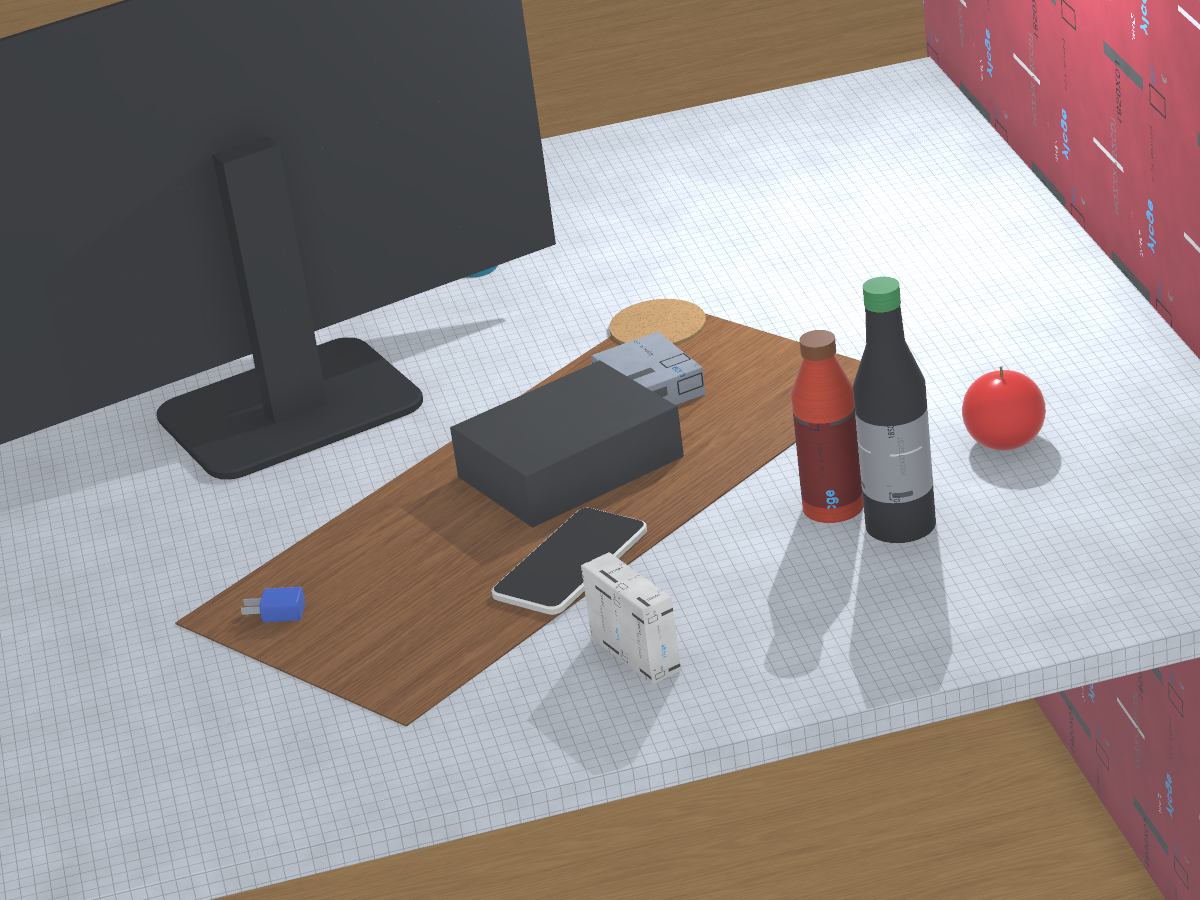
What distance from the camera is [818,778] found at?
140.62 inches

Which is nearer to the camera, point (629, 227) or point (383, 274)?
point (383, 274)

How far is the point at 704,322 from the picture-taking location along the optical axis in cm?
300.0

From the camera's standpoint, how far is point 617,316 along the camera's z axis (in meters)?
3.031

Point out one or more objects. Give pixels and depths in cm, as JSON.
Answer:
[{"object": "phone", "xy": [564, 558], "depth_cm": 266.0}]

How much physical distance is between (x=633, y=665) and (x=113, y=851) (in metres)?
0.439

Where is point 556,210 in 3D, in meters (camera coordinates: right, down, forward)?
(-0.045, -0.250, 3.259)

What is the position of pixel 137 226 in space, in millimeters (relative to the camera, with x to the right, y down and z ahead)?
(-414, -200, 2797)

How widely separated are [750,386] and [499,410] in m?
0.248

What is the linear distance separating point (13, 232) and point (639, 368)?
22.86 inches

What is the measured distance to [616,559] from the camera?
253.2cm

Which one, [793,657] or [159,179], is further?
[159,179]

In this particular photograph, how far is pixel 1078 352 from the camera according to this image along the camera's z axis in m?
2.877

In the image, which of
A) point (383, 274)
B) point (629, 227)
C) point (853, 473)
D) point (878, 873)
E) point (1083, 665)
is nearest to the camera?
point (1083, 665)

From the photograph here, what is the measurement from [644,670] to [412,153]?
64.2 cm

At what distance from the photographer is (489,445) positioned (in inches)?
108.23

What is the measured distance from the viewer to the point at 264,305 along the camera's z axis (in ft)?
9.395

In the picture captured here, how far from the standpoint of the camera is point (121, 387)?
9.367 feet
